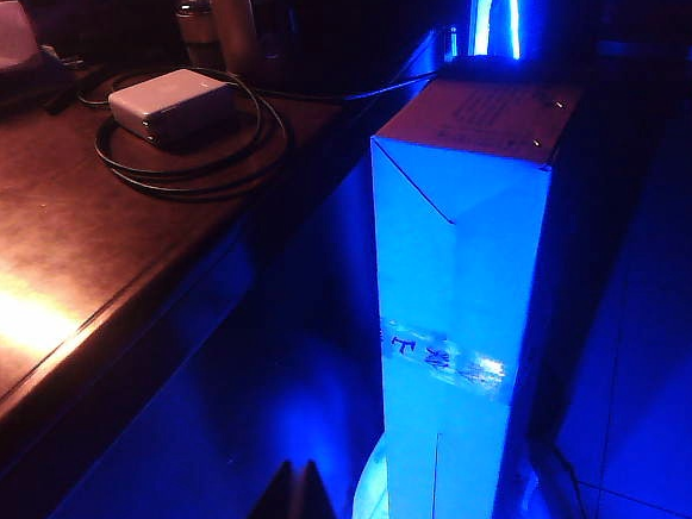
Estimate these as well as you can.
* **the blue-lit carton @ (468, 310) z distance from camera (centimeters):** 39.0
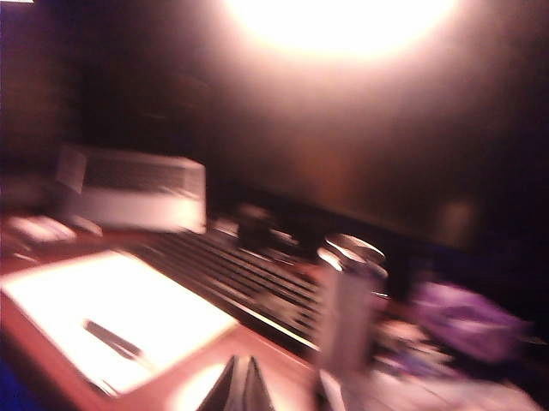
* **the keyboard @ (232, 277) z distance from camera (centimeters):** 73.6
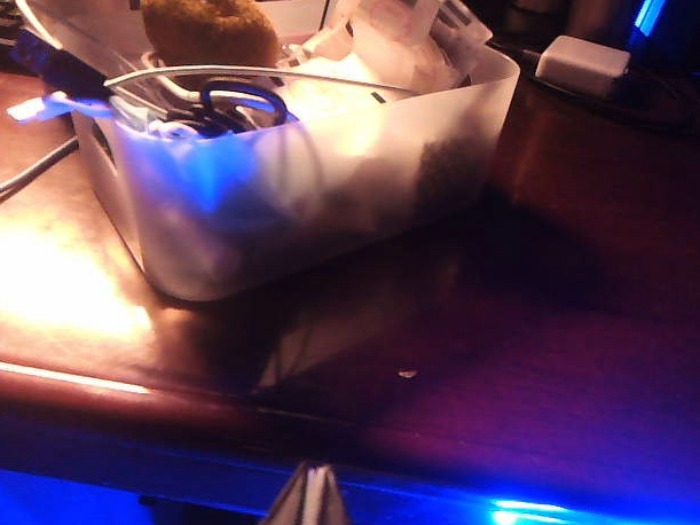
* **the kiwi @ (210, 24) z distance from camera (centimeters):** 25.7
